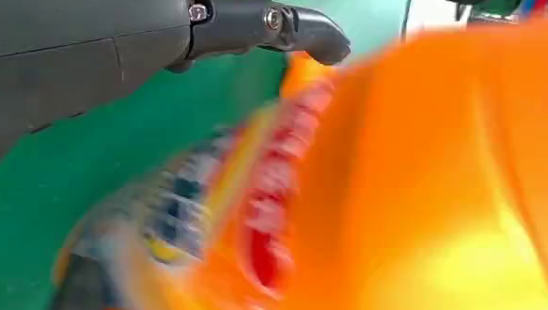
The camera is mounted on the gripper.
Q1. which one is more distant the surface at 56,230 or the surface at 313,0
Reply in plain English.
A1. Of the two, the surface at 56,230 and the surface at 313,0, the farther is the surface at 313,0.

Q2. which one is more distant the surface at 397,35 or the surface at 38,286
Reply in plain English.
A2. Of the two, the surface at 397,35 and the surface at 38,286, the farther is the surface at 397,35.

Q3. In this picture, how far from the camera is the surface at 210,67? Reply in plain English.
A3. The camera is separated from the surface at 210,67 by 14.5 inches.

